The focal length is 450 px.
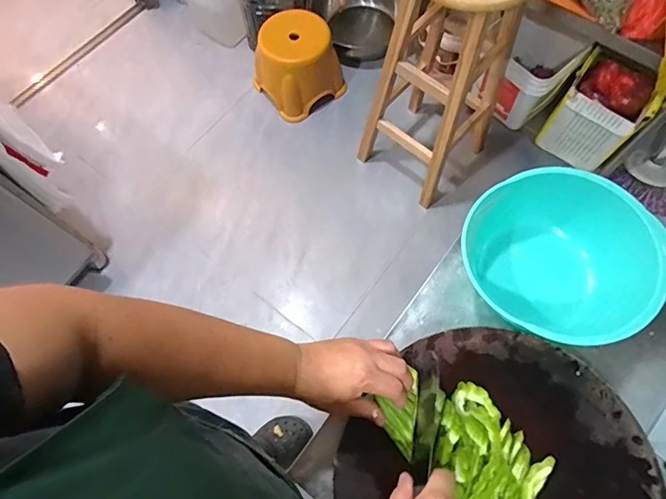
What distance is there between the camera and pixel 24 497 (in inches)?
7.00

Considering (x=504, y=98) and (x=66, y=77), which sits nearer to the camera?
(x=504, y=98)

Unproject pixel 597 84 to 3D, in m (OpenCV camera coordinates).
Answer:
(0.723, -0.452, 1.248)

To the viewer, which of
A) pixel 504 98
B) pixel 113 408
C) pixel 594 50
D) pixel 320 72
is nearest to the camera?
pixel 113 408

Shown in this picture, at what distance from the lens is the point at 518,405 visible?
1.689 ft

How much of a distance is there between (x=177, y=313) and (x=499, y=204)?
0.41 meters

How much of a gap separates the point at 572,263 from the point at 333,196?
0.95 m

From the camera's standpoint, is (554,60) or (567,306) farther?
(554,60)

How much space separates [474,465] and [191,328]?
0.32 m

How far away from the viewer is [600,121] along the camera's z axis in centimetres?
120.7

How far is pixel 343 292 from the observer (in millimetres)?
1341

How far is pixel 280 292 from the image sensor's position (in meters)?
1.35

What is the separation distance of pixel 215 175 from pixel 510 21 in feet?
3.12

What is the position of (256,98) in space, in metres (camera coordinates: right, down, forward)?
(-0.266, -0.524, 1.570)

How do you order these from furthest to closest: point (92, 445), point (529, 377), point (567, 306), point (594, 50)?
point (594, 50) > point (567, 306) > point (529, 377) > point (92, 445)

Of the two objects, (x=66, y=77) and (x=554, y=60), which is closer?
(x=554, y=60)

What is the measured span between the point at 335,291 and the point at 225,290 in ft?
1.08

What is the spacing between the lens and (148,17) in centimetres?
170.9

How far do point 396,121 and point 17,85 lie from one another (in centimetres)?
139.2

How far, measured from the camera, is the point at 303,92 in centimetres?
150.5

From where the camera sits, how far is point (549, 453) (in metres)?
0.49

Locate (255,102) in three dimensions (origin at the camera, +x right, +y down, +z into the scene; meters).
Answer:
(-0.267, -0.510, 1.562)

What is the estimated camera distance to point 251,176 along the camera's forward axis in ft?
4.88
